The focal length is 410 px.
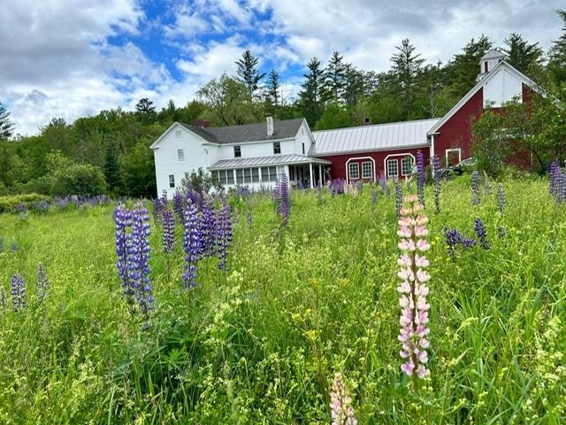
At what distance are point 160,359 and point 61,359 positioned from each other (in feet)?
2.20

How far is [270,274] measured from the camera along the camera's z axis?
322cm

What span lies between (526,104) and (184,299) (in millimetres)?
17977

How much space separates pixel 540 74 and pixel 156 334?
21.9 metres

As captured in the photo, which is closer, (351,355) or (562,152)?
(351,355)

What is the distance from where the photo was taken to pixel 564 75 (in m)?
26.7

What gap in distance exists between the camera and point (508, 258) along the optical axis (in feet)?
10.2

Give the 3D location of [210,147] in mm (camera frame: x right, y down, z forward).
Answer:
(-6229, -5549, 35062)

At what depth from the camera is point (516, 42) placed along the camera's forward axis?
1902 inches

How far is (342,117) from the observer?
49188mm

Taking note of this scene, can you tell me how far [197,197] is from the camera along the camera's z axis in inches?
298

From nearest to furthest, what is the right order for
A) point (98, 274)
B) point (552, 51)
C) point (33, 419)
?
point (33, 419) < point (98, 274) < point (552, 51)

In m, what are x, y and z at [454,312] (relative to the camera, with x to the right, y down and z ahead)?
(1.03, 0.60, 2.47)

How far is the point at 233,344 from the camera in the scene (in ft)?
7.55

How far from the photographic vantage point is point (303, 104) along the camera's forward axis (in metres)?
56.9

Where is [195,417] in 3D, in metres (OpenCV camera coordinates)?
(-0.38, 0.89, 1.78)

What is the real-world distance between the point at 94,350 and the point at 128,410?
1.39 ft

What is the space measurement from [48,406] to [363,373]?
1.49m

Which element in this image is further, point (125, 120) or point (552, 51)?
point (125, 120)

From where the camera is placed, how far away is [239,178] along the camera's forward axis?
115 feet

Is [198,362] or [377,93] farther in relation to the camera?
[377,93]

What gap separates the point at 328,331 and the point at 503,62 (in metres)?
26.6

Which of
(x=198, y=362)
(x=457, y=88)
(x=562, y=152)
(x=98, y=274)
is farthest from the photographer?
(x=457, y=88)
